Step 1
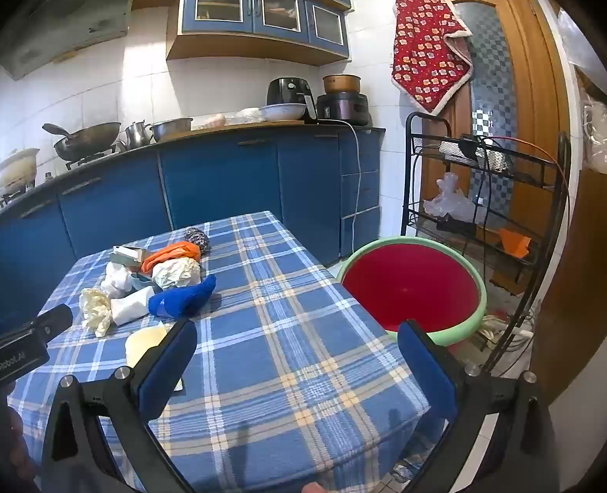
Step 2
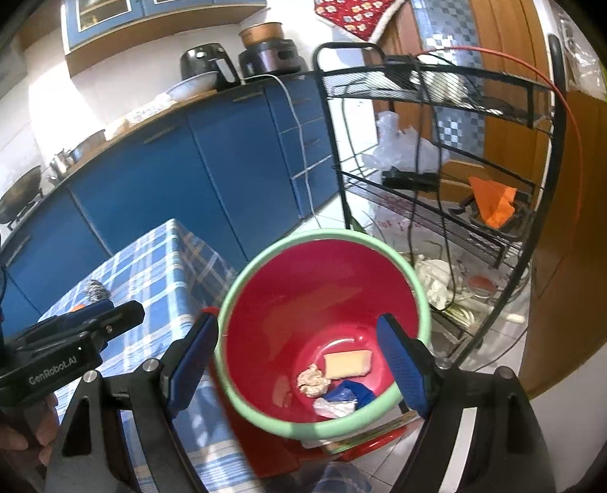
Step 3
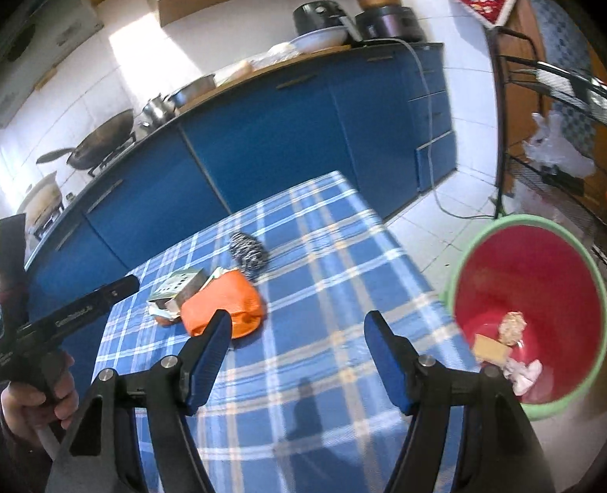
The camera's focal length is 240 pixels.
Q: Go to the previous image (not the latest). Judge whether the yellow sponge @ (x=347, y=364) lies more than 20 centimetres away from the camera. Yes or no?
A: Yes
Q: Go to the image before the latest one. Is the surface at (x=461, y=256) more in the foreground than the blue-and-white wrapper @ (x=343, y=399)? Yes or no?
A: No
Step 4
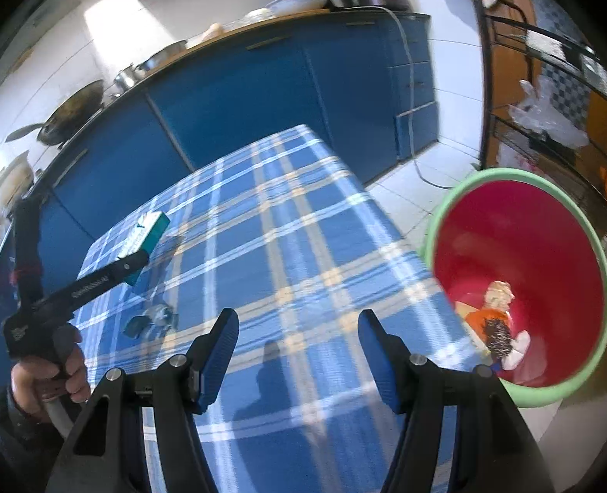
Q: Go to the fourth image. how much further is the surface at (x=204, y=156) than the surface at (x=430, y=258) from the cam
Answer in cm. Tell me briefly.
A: It's 40.8 centimetres deeper.
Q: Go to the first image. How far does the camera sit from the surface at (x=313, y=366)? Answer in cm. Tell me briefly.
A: 18.8 centimetres or so.
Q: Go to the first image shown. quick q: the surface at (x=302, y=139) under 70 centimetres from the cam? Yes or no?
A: No
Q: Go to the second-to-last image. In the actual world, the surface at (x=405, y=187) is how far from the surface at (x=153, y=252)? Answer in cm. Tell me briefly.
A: Around 107.1 centimetres.
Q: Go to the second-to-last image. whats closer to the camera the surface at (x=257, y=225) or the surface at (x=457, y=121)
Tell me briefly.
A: The surface at (x=257, y=225) is the nearer one.
